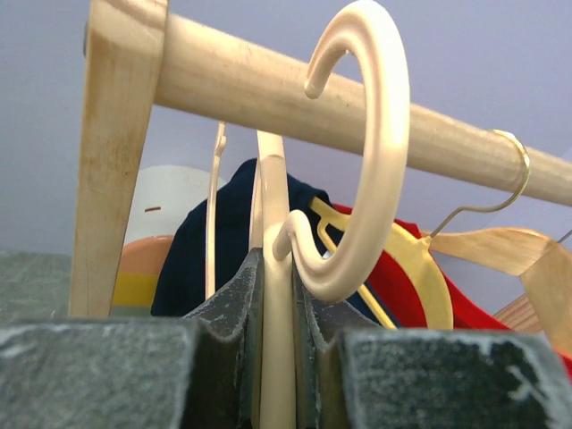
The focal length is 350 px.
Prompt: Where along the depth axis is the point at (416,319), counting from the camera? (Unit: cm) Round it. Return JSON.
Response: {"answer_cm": 37}

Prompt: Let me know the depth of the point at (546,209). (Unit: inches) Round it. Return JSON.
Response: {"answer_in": 29}

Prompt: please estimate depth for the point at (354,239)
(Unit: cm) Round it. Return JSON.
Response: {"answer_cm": 6}

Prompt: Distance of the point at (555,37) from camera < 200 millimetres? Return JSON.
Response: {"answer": false}

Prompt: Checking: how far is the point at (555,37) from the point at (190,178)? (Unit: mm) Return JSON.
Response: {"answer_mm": 608}

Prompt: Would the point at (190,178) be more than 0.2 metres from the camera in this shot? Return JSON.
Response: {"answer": true}

